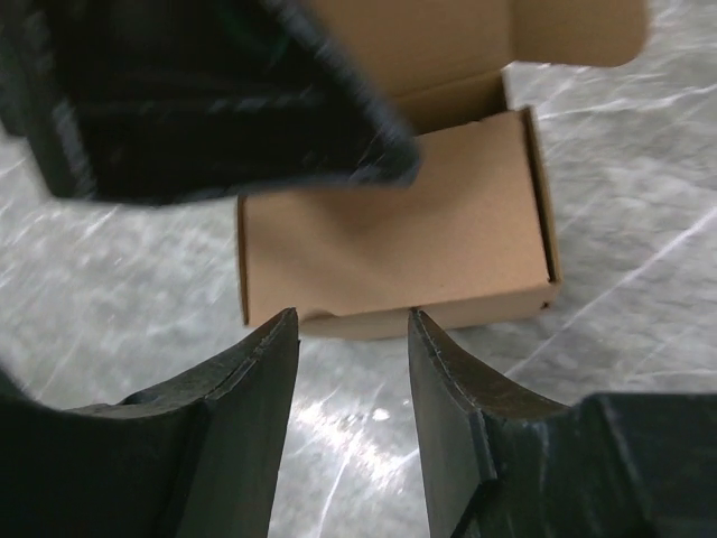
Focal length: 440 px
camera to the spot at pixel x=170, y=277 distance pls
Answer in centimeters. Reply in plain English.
The estimated depth of the spot at pixel x=170, y=277 from the camera is 31.2 centimeters.

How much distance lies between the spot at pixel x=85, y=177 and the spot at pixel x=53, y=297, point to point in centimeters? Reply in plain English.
The spot at pixel x=53, y=297 lies at a distance from the spot at pixel x=85, y=177 of about 32.2 centimeters.

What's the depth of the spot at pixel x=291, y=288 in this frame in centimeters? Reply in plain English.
The photo places the spot at pixel x=291, y=288 at a depth of 16.0 centimeters.

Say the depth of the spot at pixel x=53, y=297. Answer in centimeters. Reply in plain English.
The photo places the spot at pixel x=53, y=297 at a depth of 34.5 centimeters.

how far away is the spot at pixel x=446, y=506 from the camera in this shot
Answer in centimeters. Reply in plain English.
Measured from the camera, the spot at pixel x=446, y=506 is 7.8 centimeters away.

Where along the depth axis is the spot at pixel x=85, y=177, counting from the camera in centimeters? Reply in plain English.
The estimated depth of the spot at pixel x=85, y=177 from the camera is 8.9 centimeters.

